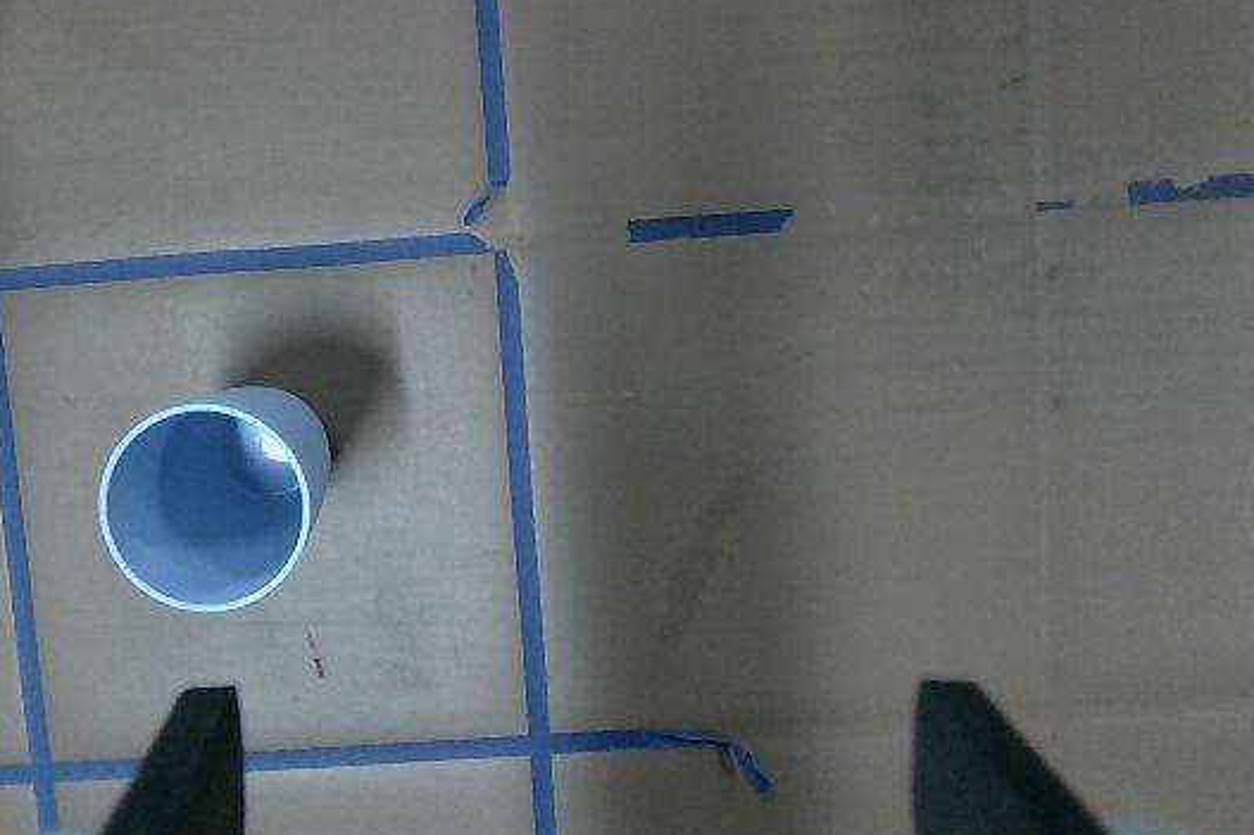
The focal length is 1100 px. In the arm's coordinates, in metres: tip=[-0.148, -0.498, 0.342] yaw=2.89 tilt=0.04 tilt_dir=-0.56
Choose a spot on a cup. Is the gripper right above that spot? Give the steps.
Cup: at (215, 484)
Going straight down, the gripper lands at: (552, 354)
Gap right in the image ≈ -0.153 m
Gap up in the image ≈ -0.057 m
Image right, in the arm's axes = (cos(yaw), sin(yaw)) = (cos(2.89), sin(2.89)) = (-0.969, 0.249)
Image up, in the arm's axes = (-sin(yaw), cos(yaw)) = (-0.249, -0.969)
Move = gap right × image right + gap up × image up = -0.153 × (-0.969, 0.249) + (-0.057) × (-0.249, -0.969) = (0.162, 0.017) m
New position = tip + move = (-0.148, -0.498) + (0.162, 0.017) = (0.014, -0.481) m
Length of the move = √(0.162² + 0.017²) = 0.163 m
Lined up (within 0.02 m)? 0.163 ≥ 0.02, so no
